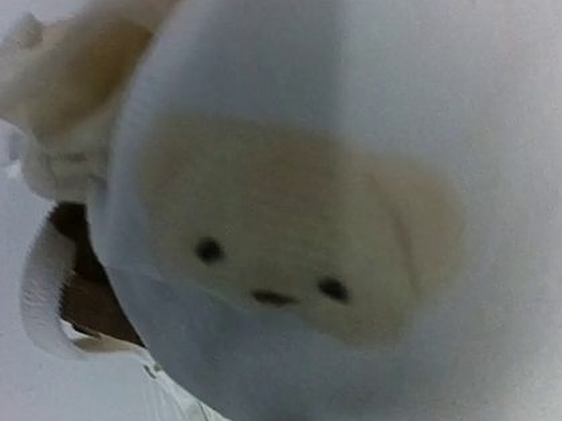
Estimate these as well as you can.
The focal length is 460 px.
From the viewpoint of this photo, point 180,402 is twenty-two centimetres away.
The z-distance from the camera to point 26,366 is twenty-two centimetres.
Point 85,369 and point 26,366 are four centimetres apart.
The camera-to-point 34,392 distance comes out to twenty-two centimetres.
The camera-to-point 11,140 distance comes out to twenty-one centimetres.
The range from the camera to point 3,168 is twenty-two centimetres.
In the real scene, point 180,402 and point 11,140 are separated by seventeen centimetres, point to point.
